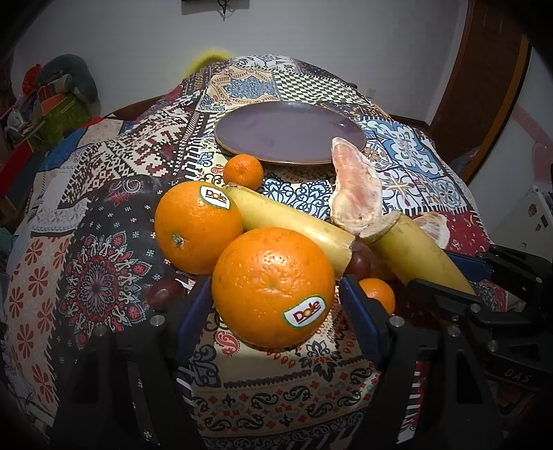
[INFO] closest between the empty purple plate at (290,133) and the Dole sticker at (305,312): the Dole sticker
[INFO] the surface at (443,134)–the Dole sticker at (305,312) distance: 236.5 cm
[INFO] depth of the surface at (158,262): 13.9 cm
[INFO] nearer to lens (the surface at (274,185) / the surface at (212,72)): the surface at (274,185)
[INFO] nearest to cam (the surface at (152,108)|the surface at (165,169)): the surface at (165,169)
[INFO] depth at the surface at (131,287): 12.0 cm
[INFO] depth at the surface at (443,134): 150.9 cm
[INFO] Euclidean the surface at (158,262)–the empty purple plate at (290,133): 21.6 cm
